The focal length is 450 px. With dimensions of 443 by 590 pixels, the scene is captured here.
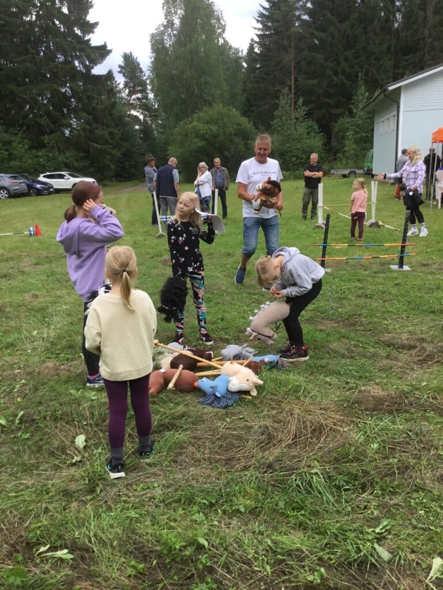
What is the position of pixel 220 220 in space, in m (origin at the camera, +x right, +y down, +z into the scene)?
(-0.01, -0.76, 4.57)

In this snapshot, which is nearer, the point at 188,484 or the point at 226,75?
the point at 188,484

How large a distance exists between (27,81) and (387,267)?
3482cm

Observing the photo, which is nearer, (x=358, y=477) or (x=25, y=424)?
(x=358, y=477)

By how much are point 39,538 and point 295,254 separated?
291 cm

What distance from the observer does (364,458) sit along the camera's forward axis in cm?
269

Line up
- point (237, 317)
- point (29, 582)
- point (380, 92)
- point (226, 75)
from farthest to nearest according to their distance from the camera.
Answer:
1. point (226, 75)
2. point (380, 92)
3. point (237, 317)
4. point (29, 582)

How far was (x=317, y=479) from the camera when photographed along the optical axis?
99.7 inches

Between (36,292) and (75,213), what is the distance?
352cm

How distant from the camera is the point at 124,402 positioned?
2.68 metres

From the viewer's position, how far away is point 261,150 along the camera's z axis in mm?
5715

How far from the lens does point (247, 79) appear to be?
145ft

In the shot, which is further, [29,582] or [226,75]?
[226,75]

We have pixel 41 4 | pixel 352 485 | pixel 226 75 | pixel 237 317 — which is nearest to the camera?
pixel 352 485

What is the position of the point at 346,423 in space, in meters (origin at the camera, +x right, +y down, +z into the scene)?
(0.86, 0.88, 3.06)

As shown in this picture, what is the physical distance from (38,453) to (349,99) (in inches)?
1653

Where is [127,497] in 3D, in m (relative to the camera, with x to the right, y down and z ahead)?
(-0.52, 1.13, 2.49)

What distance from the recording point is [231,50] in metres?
49.3

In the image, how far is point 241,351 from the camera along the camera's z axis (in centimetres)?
411

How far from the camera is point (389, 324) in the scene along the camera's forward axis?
497cm

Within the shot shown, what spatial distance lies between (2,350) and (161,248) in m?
5.47

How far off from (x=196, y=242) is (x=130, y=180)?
138ft

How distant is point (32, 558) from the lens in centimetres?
214
